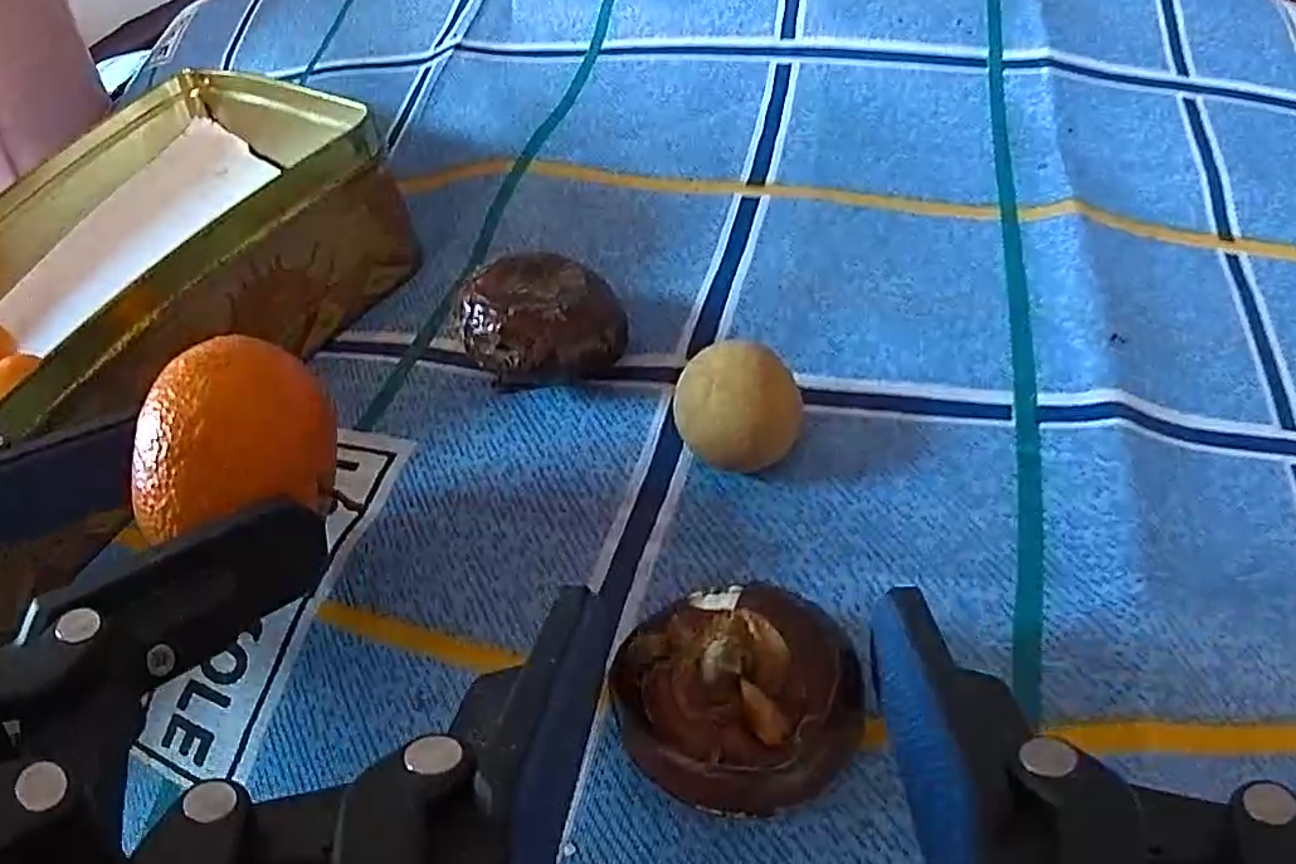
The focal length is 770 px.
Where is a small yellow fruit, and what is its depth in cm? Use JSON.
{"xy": [737, 405], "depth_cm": 15.1}
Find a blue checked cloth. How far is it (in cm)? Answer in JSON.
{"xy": [1165, 323], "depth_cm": 18.4}
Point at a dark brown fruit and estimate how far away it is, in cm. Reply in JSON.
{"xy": [740, 703], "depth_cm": 10.4}
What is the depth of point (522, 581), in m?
0.145
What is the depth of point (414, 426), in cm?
17.5
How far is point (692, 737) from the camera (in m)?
0.104
